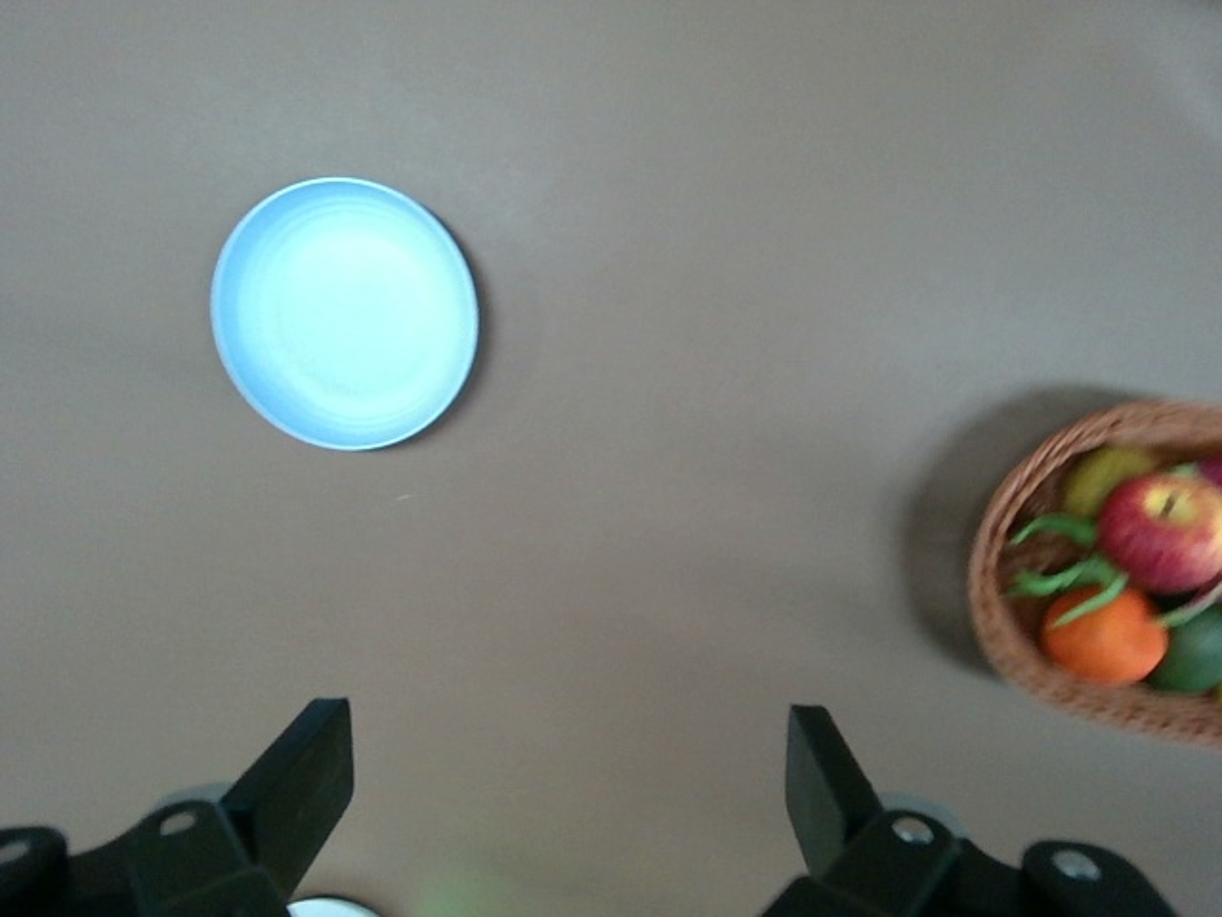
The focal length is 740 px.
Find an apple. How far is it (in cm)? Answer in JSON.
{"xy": [1167, 530], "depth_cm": 45.3}
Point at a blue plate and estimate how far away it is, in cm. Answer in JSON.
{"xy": [342, 312], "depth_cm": 56.1}
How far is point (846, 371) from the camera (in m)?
0.561
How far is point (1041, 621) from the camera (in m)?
0.555
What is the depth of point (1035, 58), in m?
0.516
